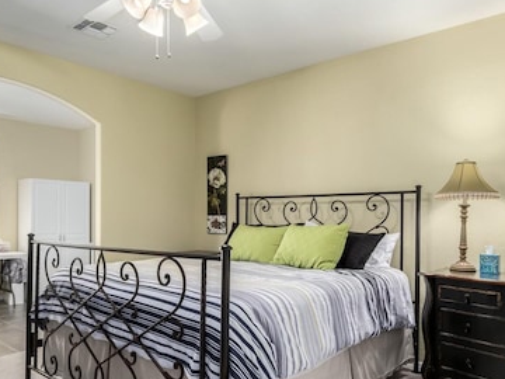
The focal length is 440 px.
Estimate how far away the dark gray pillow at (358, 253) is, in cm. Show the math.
Endpoints: (336, 267), (385, 233)
Actual size ≈ 44.2 cm
Apparent size = √((385 - 336)² + (267 - 233)²) = 60 px
Depth = focal length × actual size / apparent size = 440 × 44.2 / 60 = 324.1 cm
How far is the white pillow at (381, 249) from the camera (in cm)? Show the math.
Endpoints: (397, 232), (375, 268)
Actual size ≈ 31.2 cm
Apparent size = √((397 - 375)² + (268 - 232)²) = 42 px
Depth = focal length × actual size / apparent size = 440 × 31.2 / 42 = 326.9 cm
